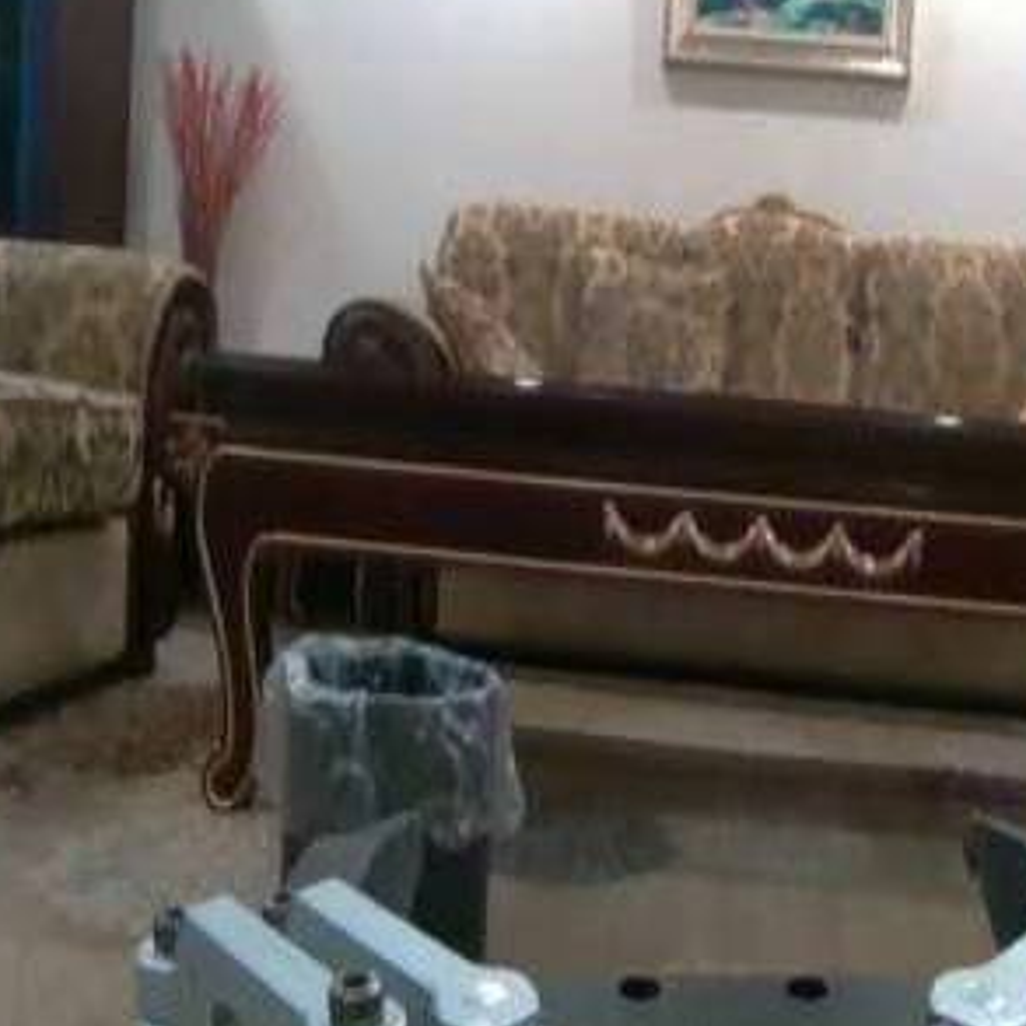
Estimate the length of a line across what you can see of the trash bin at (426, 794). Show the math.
Real size: about 25.1 cm
Endpoints: (268, 752), (519, 820)
Apparent size = sqrt((519 - 268)^2 + (820 - 752)^2) = 260 px
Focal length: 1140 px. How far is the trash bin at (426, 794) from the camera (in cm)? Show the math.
Distance from the camera = focal length * real size / apparent size = 1140 * 25.1 / 260 = 110.1 cm
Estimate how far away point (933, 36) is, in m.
3.548
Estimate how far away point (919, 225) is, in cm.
356.4
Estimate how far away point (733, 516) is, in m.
1.598
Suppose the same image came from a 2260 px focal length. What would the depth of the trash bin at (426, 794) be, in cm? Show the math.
Distance from the camera = focal length * real size / apparent size = 2260 * 25.1 / 260 = 218.2 cm
